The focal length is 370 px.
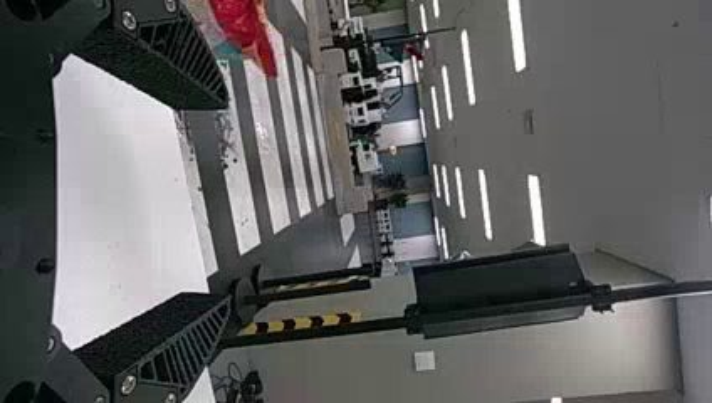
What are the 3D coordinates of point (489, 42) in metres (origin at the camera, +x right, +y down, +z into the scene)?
(1.768, -2.178, 5.022)

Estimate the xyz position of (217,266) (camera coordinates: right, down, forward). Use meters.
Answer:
(-0.893, 0.410, 2.251)

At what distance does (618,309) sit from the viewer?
222.1 centimetres

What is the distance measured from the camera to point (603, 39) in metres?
2.499

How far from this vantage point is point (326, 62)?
21.862ft

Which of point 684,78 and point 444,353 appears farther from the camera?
point 444,353

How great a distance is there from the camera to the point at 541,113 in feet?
12.068

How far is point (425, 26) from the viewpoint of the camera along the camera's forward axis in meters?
10.143

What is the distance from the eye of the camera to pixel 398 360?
7.821ft

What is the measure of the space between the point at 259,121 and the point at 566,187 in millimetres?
2909

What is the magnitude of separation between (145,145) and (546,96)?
373.1cm

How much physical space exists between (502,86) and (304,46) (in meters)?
3.131

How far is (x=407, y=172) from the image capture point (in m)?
15.451

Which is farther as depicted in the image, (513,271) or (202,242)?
(202,242)

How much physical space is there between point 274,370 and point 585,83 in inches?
123.36

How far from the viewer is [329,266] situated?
5.438 meters
